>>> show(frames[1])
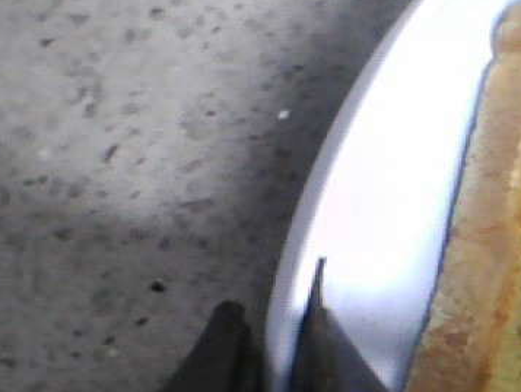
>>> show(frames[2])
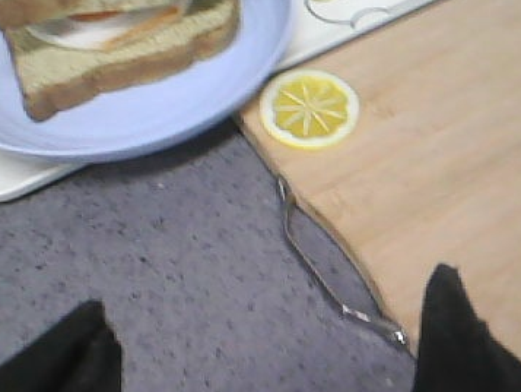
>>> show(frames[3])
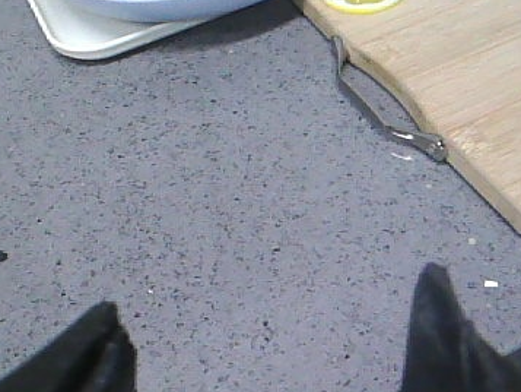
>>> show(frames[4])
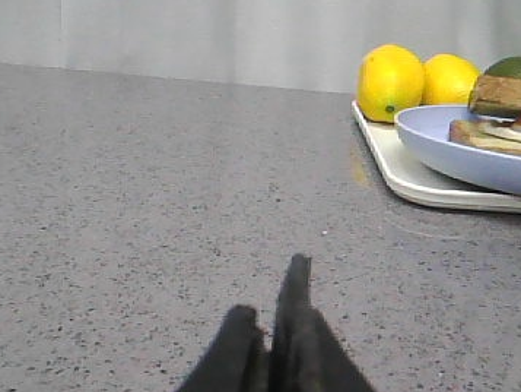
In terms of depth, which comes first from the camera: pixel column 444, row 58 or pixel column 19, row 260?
The closer one is pixel column 19, row 260.

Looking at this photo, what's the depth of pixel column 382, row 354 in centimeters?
Looks like 29.9 centimeters.

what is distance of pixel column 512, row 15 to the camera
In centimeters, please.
About 74.8 centimeters.

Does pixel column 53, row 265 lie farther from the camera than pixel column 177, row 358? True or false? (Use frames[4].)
true

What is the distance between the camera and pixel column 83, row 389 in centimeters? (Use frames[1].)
Estimated at 13.1 centimeters.

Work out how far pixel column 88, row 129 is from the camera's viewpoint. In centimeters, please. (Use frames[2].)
About 41.4 centimeters from the camera.

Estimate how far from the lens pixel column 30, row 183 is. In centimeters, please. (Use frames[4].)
It's 46.0 centimeters away.

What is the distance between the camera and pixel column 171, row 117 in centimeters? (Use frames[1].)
Its depth is about 13.8 centimeters.

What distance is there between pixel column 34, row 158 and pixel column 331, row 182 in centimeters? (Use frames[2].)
Estimated: 15.6 centimeters.

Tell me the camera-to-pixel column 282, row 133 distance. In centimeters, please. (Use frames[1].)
14.9 centimeters, roughly.

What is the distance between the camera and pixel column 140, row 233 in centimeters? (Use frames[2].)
It's 39.1 centimeters away.

